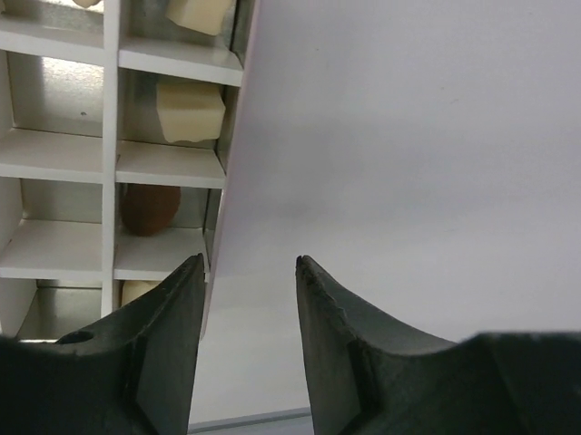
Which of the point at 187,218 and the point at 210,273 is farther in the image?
the point at 187,218

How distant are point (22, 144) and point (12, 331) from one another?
86 millimetres

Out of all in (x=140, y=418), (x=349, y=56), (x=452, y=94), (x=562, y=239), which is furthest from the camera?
(x=562, y=239)

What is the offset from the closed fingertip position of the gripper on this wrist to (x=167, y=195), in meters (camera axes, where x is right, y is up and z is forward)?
(-0.040, 0.027, 0.025)

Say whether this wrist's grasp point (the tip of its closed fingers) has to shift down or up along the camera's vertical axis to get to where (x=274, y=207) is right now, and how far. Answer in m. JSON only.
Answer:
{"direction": "up", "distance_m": 0.023}

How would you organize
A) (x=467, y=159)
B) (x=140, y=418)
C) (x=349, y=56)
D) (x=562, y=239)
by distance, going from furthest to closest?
(x=562, y=239)
(x=467, y=159)
(x=349, y=56)
(x=140, y=418)

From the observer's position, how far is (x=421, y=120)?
8.64 inches

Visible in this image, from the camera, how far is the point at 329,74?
0.193 metres

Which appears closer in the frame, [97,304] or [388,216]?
[97,304]

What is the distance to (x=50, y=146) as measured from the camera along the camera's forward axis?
0.153 metres

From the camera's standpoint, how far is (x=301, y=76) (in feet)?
0.624

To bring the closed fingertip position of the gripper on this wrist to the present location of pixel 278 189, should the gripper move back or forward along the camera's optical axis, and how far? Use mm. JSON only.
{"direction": "forward", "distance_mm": 70}

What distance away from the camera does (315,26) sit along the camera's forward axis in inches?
7.09

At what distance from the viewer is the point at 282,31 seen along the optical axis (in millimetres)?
177

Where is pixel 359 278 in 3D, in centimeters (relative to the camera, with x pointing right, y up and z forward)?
(4.6, -4.1, 27.0)

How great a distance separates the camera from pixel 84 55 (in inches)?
4.61

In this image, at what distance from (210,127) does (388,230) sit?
14.1 cm

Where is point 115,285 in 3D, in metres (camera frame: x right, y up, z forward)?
(-0.076, -0.029, 0.164)

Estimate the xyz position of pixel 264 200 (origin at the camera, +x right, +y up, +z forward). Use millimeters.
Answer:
(-15, 9, 219)

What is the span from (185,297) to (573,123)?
0.255 m

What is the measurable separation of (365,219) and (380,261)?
3.8cm

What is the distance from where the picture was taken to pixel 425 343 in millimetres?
71

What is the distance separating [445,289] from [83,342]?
277 millimetres

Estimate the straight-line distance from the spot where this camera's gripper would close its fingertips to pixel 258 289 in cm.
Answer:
10.7

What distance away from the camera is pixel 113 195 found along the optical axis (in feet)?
0.469

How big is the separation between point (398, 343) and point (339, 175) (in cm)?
16.0

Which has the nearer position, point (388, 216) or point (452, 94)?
point (452, 94)
